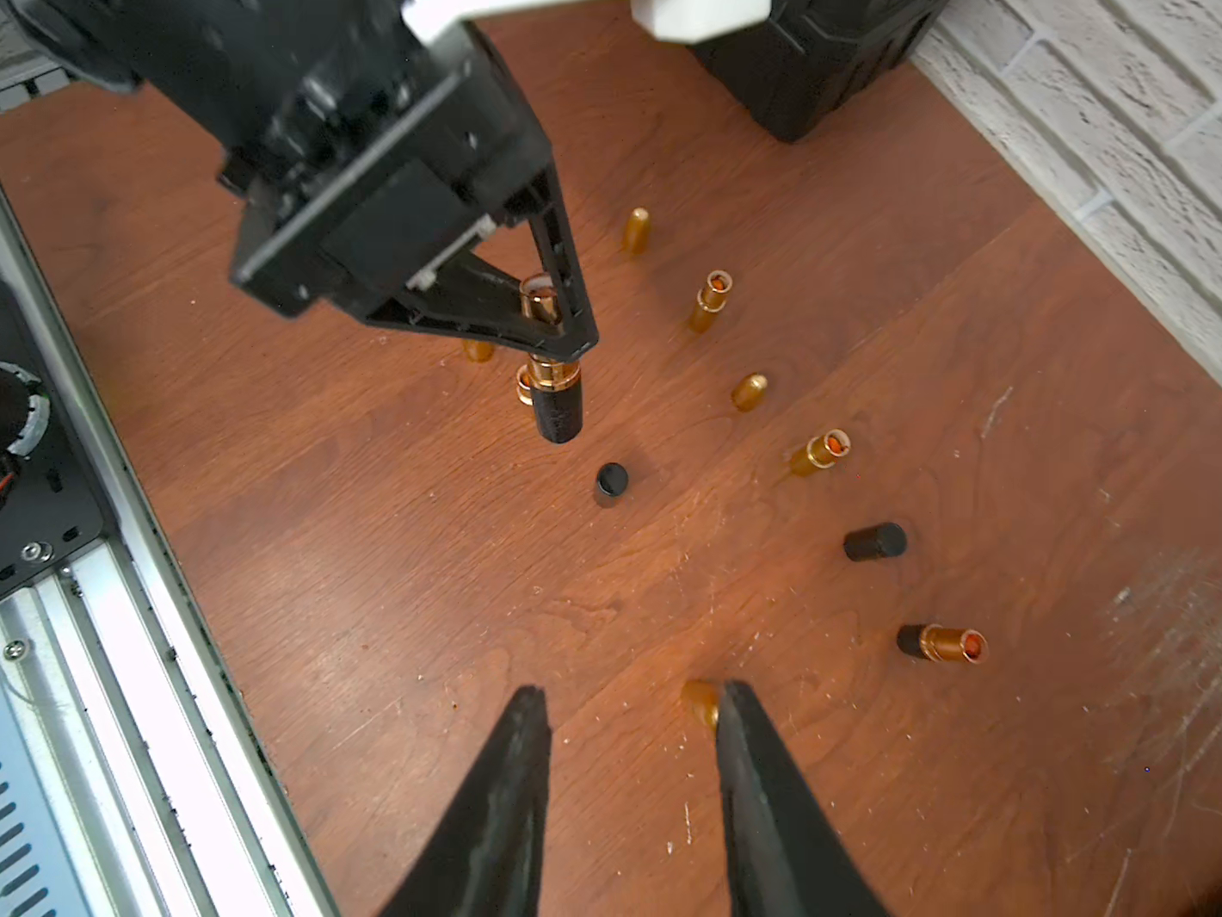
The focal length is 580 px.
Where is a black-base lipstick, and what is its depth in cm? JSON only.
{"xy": [942, 641], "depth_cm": 34.5}
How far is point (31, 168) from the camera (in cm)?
41.9
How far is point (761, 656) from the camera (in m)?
0.375
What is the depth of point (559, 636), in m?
0.365
